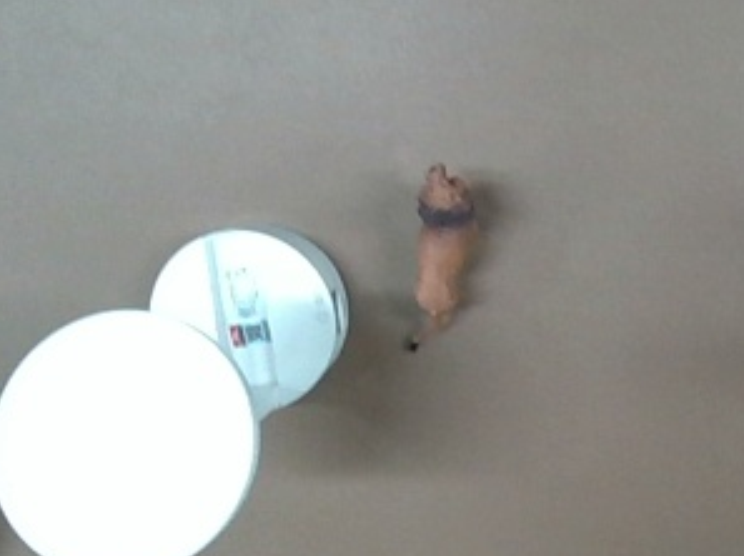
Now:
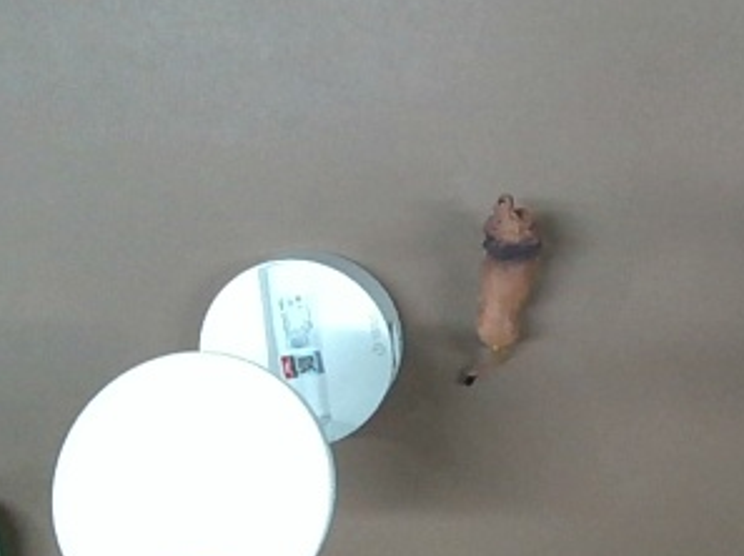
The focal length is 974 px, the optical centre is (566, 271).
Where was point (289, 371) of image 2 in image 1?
[237, 340]
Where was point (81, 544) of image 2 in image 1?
[22, 505]
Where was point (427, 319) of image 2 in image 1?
[370, 287]
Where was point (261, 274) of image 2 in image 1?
[208, 246]
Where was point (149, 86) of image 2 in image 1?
[97, 66]
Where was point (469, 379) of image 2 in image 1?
[414, 346]
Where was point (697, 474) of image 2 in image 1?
[637, 436]
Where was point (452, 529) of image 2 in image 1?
[400, 493]
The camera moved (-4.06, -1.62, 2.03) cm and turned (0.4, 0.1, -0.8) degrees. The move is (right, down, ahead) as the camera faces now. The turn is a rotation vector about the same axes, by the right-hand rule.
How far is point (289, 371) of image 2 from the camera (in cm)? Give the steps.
Match in image 1: (237, 340)
Lens distortion: small
Without the rotation = (237, 340) rotated by (-0.4, -0.1, 0.8) degrees = (234, 342)
Shift in x = 234 - 289 = -55 px
Pixels from centre = 234 - 566 = -332 px
Depth = (focal length * move right - pixels from centre * move ahead) / shift = (974 * (-4.06) - (-332) * 2.03) / (-55) = (-3954.44 - (-673.96)) / (-55) = -3280.48 / (-55) = 59.6 cm
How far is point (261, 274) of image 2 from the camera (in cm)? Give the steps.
Match in image 1: (208, 246)
Lens distortion: small
Without the rotation = (208, 246) rotated by (-0.4, -0.1, 0.8) degrees = (206, 248)
Shift in x = 206 - 261 = -55 px
Pixels from centre = 206 - 566 = -360 px
Depth = (focal length * move right - pixels from centre * move ahead) / shift = (974 * (-4.06) - (-360) * 2.03) / (-55) = (-3954.44 - (-730.8)) / (-55) = -3223.64 / (-55) = 58.6 cm
